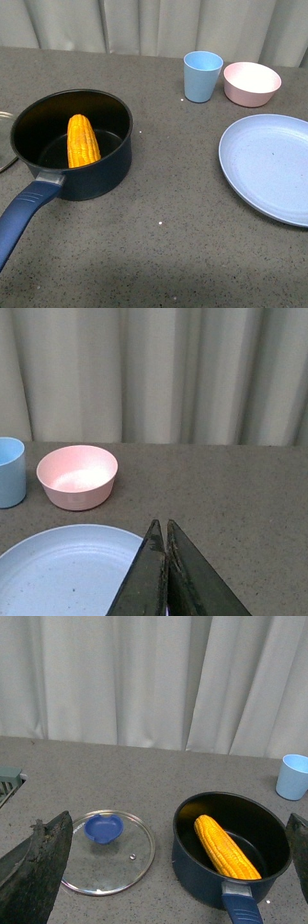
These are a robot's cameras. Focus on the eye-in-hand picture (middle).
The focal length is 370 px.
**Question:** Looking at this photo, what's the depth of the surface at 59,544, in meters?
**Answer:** 0.436 meters

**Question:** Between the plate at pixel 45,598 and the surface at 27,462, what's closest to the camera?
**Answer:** The plate at pixel 45,598

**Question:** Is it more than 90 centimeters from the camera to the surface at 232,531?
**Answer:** Nope

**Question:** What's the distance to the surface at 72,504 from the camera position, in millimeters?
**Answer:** 501 millimeters

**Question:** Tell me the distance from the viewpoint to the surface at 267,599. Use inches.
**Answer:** 16.2 inches

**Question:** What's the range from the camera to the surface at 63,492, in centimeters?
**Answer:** 48.1 centimeters

